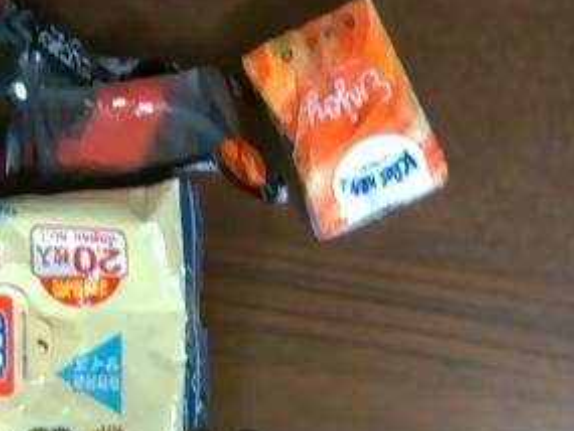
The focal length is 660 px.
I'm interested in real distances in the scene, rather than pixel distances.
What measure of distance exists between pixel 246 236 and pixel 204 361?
5.4 cm

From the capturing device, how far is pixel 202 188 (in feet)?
0.899

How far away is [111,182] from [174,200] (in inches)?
1.58

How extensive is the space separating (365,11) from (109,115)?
100mm

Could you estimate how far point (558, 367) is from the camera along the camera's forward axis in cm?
26.4

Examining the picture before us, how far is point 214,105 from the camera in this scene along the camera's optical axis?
0.234 m

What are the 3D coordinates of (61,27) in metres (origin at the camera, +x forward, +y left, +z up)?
(0.277, 0.099, 0.082)

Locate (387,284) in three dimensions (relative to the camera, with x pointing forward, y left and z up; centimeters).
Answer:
(26.9, -4.0, -2.8)

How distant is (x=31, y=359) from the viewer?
244 millimetres

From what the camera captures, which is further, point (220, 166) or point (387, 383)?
point (387, 383)

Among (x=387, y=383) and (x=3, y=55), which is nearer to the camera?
(x=3, y=55)

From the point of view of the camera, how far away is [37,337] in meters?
0.243

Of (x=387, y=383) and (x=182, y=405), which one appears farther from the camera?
(x=387, y=383)

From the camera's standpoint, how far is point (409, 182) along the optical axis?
0.780ft

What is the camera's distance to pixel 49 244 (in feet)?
0.781

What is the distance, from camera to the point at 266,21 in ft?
0.882

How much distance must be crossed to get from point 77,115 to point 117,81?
22mm

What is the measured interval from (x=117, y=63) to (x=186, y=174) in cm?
5.3

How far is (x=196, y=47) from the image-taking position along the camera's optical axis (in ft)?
0.892

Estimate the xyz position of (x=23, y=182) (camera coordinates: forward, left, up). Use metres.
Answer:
(0.264, 0.111, 0.014)

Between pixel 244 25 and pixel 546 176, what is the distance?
0.133 meters
